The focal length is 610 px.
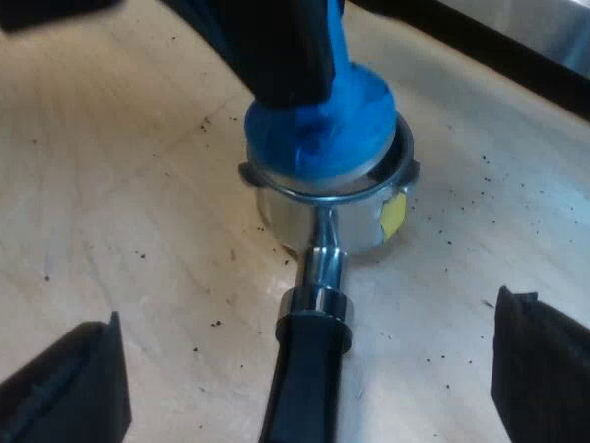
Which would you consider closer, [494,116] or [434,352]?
[434,352]

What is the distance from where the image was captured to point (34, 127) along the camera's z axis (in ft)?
0.907

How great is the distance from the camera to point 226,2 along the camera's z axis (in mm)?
139

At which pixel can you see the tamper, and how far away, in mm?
[318, 133], 183 mm

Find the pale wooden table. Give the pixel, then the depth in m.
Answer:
(119, 213), 0.248 m

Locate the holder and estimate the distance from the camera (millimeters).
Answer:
(313, 208), 199 millimeters

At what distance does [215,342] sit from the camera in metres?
0.214

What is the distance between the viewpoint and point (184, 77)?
0.298 meters

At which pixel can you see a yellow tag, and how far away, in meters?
[394, 215], 0.215 meters

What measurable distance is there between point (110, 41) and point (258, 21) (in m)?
0.197

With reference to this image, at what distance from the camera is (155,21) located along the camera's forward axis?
0.323 meters

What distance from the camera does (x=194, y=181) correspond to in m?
0.259

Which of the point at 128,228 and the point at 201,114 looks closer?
the point at 128,228

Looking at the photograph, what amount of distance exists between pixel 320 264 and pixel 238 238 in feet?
0.154

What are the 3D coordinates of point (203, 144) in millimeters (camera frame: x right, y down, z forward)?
(-41, -34, 272)

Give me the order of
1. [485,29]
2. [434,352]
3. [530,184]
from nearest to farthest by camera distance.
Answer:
1. [434,352]
2. [530,184]
3. [485,29]

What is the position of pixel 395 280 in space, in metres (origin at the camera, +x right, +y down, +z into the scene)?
(0.038, 0.022, 0.231)

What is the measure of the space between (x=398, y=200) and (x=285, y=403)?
0.079 m

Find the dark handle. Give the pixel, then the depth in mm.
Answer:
(303, 402), 178 mm

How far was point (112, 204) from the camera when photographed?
25.1 centimetres

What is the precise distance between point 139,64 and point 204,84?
3.6 centimetres

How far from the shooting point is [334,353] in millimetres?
190
